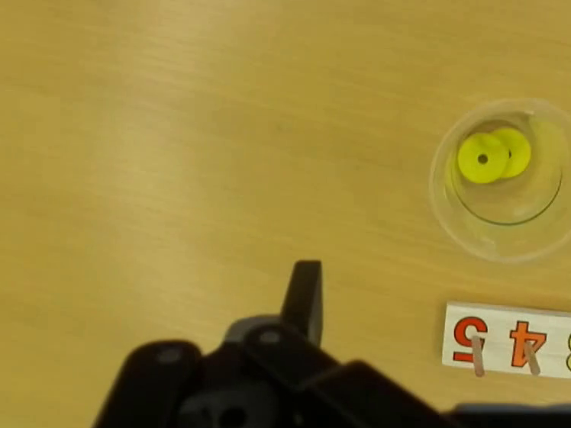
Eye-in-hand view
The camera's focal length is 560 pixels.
**Question:** I'd like the distance from the camera to point x=420, y=94.
**Answer:** about 0.413 metres

**Question:** Need depth of point x=308, y=1 from the camera.
**Answer:** about 0.420 metres

**Question:** For point x=332, y=21 and point x=172, y=426, whose distance to the camera is larger?
**Answer:** point x=332, y=21

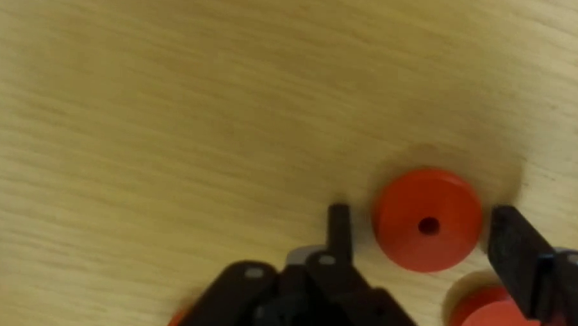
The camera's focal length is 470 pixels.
**Question:** I'd like the distance from the camera to the orange disc at x=423, y=195.
**Answer:** about 0.152 metres

**Question:** Need depth of point x=251, y=38 from the camera.
**Answer:** about 0.148 metres

**Question:** For point x=279, y=276 and point x=134, y=22, whose distance to the camera is larger?
**Answer:** point x=134, y=22

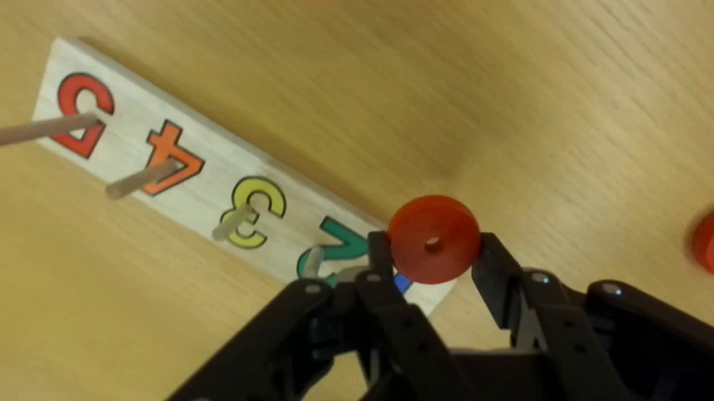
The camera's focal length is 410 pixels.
**Question:** I'd like the distance from the camera to the wooden peg board at x=223, y=161.
**Answer:** about 0.192 metres

**Question:** Need depth of the orange disc at x=424, y=228 from the camera.
**Answer:** about 0.152 metres

**Question:** For point x=242, y=314 and point x=175, y=151, whose distance to the camera is larger?
**Answer:** point x=242, y=314

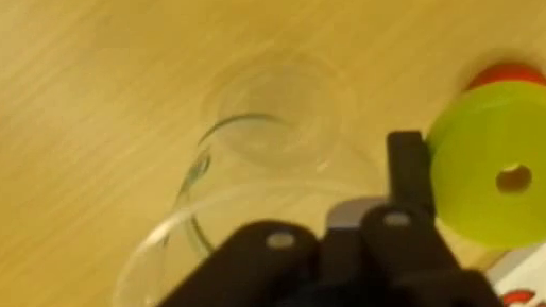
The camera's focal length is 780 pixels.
**Question:** I'd like the distance from the camera to the yellow disc at x=512, y=201.
**Answer:** about 0.160 metres

**Question:** Need depth of point x=12, y=242 from the camera.
**Answer:** about 0.351 metres

**Question:** For point x=215, y=31 and point x=518, y=285, whose distance to the camera is larger?
**Answer:** point x=518, y=285

